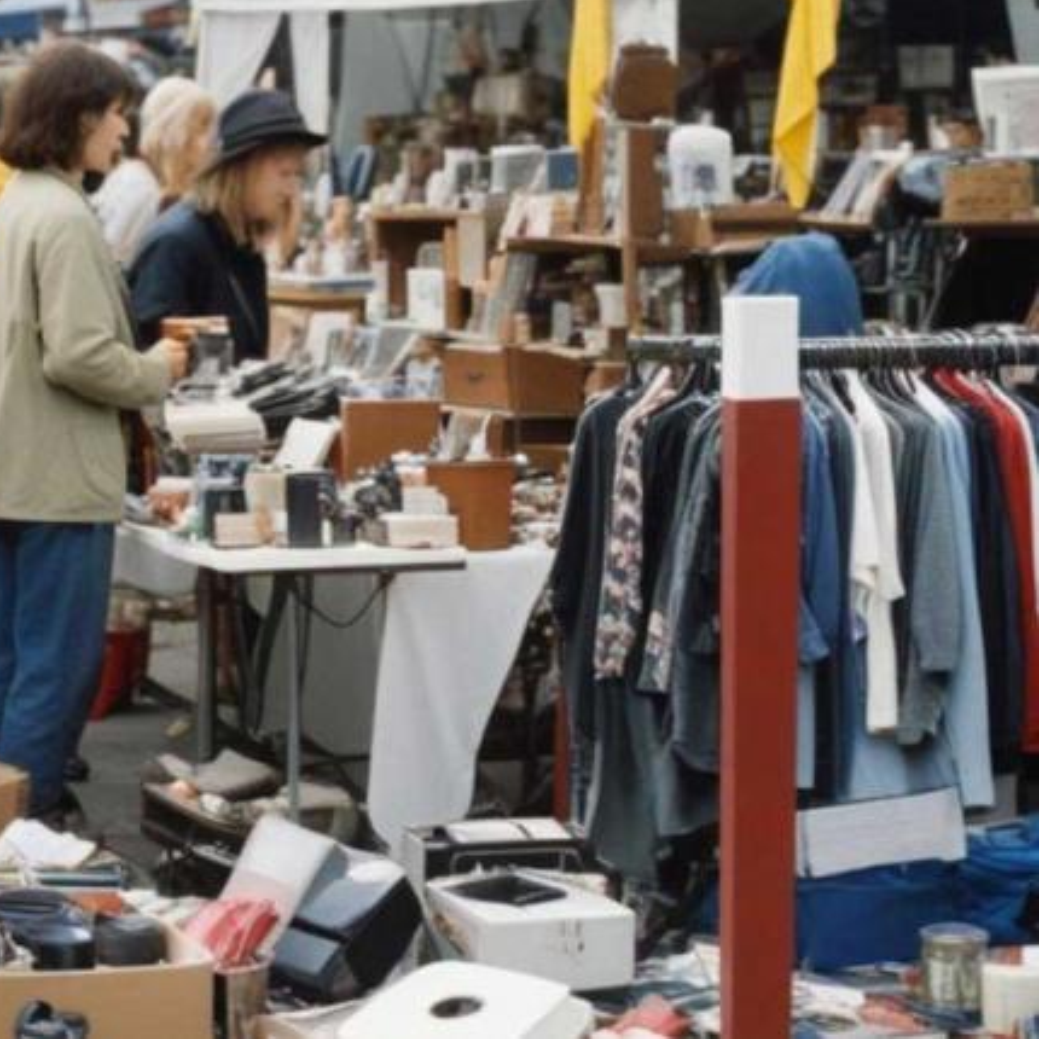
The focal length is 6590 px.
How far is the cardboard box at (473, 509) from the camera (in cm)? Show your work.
Endpoints: (472, 460), (473, 551)
True size ≈ 20.6 cm
Size in pixels = √((473 - 472)² + (551 - 460)²) = 91 px
Depth = focal length · true size / size in pixels = 6590 · 20.6 / 91 = 1491.8 cm
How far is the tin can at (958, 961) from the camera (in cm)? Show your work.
Endpoints: (954, 921), (954, 1012)
True size ≈ 16.8 cm
Size in pixels = 1012 - 921 = 91 px
Depth = focal length · true size / size in pixels = 6590 · 16.8 / 91 = 1216.6 cm
